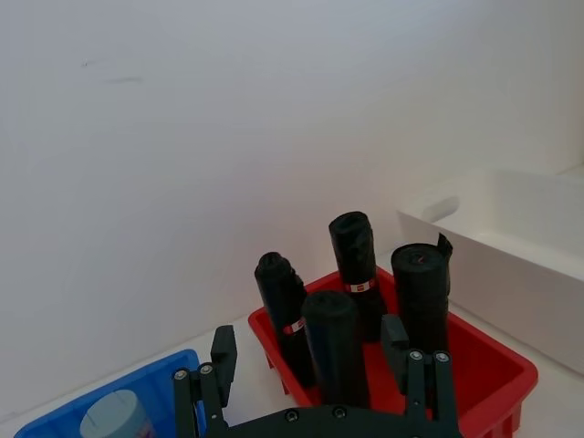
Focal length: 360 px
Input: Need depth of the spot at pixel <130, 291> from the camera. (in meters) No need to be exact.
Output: 0.46 m
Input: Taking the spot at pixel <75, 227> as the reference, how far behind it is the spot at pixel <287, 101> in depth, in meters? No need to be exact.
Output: 0.06 m
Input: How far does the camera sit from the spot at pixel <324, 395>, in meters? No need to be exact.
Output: 0.28 m
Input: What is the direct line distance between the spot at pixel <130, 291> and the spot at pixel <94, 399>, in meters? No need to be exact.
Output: 0.14 m
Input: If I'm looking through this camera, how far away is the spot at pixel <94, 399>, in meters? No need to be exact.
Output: 0.35 m
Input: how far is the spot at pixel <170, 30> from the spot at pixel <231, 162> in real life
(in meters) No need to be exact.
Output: 0.16 m
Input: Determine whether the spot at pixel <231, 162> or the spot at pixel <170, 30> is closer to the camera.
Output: the spot at pixel <170, 30>
